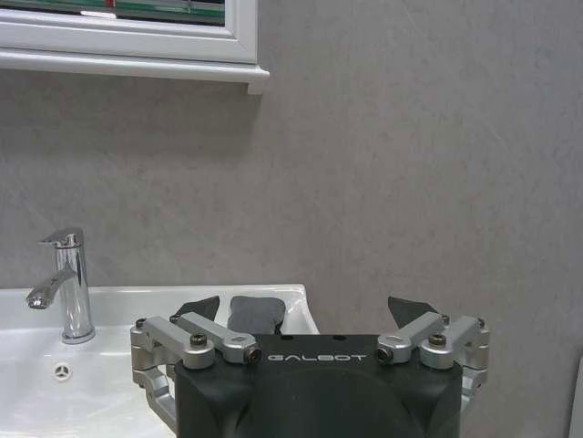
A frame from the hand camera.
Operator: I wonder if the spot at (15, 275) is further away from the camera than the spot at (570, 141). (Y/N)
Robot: N.
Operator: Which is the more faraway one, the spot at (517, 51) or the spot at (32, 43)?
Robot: The spot at (517, 51).
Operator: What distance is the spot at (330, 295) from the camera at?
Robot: Around 73.8 cm.
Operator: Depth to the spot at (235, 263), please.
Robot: Around 69.8 cm.
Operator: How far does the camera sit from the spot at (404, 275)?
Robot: Around 75.4 cm.
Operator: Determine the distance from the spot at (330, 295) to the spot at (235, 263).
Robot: Around 20.7 cm.
